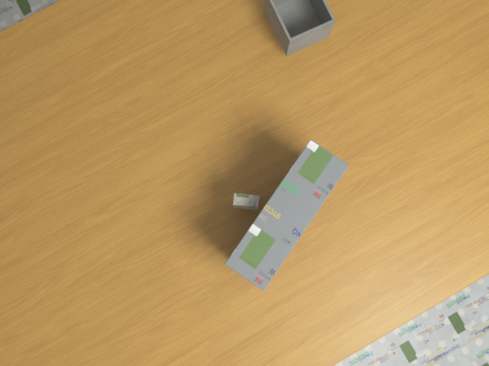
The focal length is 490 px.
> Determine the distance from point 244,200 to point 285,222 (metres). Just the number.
0.075
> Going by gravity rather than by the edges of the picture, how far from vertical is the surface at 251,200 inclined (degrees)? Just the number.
90
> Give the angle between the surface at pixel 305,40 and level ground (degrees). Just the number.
90
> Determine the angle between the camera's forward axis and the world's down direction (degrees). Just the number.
6
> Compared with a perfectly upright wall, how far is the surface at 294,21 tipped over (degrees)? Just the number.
90
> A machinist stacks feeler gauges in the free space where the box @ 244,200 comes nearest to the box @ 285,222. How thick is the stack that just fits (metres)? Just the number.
0.006
